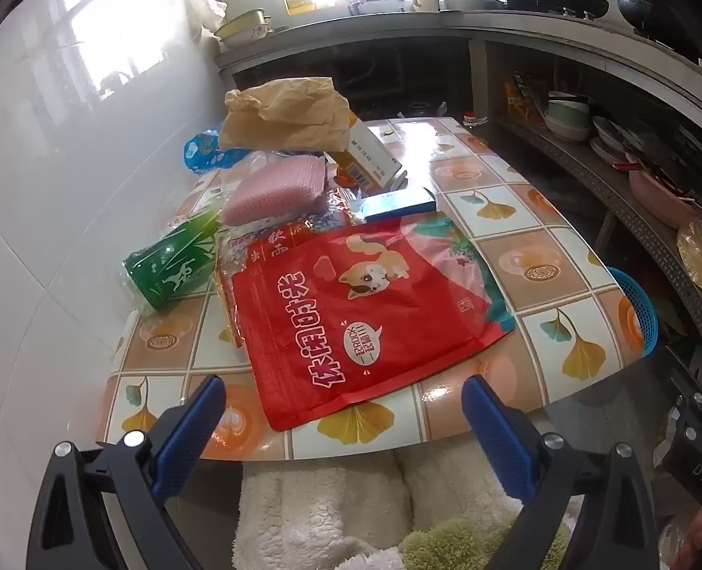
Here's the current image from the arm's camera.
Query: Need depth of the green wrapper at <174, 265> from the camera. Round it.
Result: I'd estimate 27 cm.
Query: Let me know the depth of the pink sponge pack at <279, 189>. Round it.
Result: Estimated at 25 cm.
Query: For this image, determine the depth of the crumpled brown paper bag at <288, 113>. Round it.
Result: The depth is 29 cm.
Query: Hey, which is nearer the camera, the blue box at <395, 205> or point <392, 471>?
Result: It looks like point <392, 471> is nearer.
